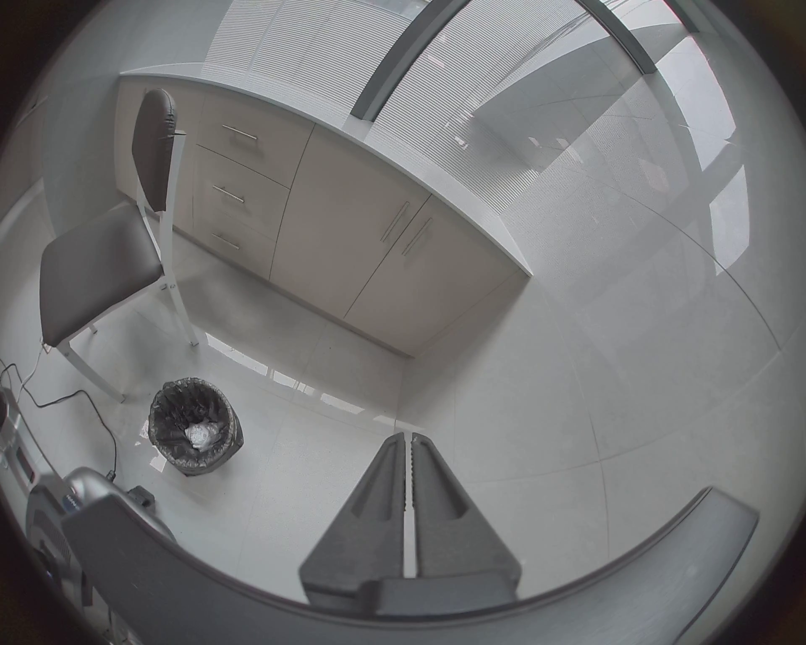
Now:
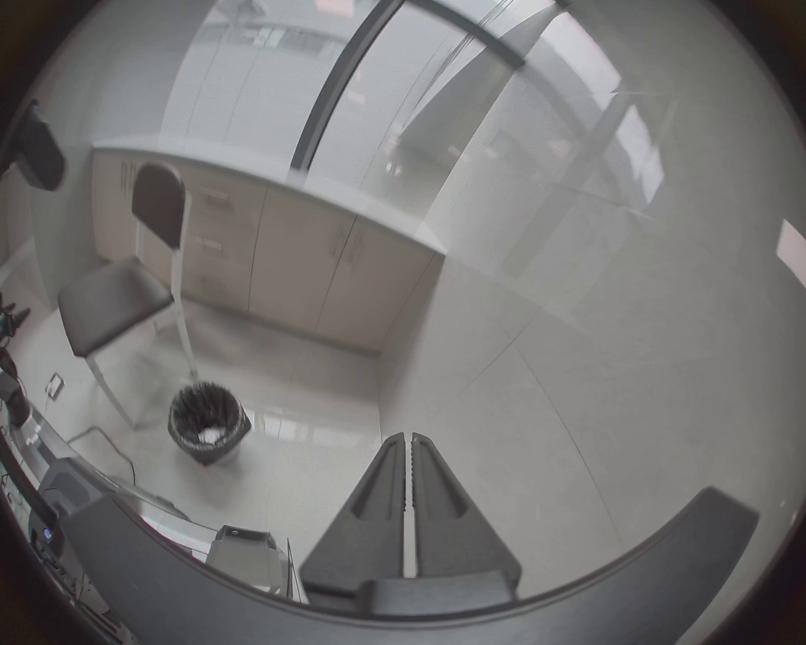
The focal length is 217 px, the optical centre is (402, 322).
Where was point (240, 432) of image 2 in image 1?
[229, 451]
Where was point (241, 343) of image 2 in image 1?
[256, 316]
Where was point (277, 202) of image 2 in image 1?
[323, 154]
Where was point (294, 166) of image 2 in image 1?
[354, 115]
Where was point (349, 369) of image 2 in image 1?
[372, 369]
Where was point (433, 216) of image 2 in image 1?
[515, 212]
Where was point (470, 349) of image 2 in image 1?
[538, 429]
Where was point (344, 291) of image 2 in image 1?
[388, 284]
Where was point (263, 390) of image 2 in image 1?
[270, 380]
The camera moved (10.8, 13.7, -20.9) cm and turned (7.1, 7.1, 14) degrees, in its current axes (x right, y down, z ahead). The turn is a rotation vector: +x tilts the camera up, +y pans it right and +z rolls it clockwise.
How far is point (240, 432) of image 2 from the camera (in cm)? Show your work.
In image 1: (229, 451)
Lens distortion: too large to triangulate
Estimated depth ≈ 51.7 cm
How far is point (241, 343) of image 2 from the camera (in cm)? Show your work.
In image 1: (256, 316)
Lens distortion: too large to triangulate
Estimated depth ≈ 97.9 cm
